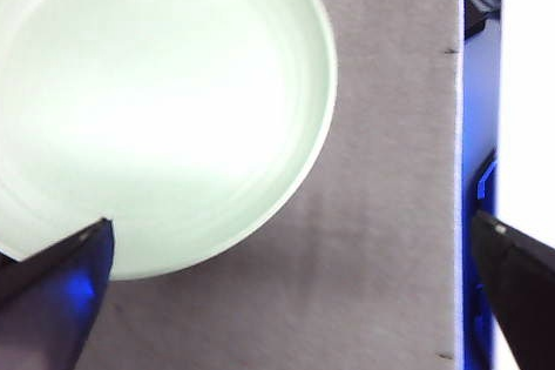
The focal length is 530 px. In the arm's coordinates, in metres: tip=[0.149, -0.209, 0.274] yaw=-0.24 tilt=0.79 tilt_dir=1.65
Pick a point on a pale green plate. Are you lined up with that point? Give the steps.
Pale green plate: at (135, 74)
Going straight down, the gripper lands at: (415, 299)
Gap right in the picture: about -0.113 m
Gap up in the picture: about 0.104 m
Picture right, in the arm's axes = (cos(yaw), sin(yaw)) = (cos(-0.24), sin(-0.24)) = (0.971, -0.238)
Picture up, in the arm's axes = (-sin(yaw), cos(yaw)) = (0.238, 0.971)
Move = gap right * picture right + gap up * picture up = -0.113 * (0.971, -0.238) + 0.104 * (0.238, 0.971) = (-0.085, 0.128) m
Goal = tip + move = (0.149, -0.209) + (-0.085, 0.128) = (0.064, -0.081) m
Length of the move = sqrt((-0.085)^2 + 0.128^2) = 0.154 m
Lined up (within 0.02 m)? 0.154 >= 0.02, so no
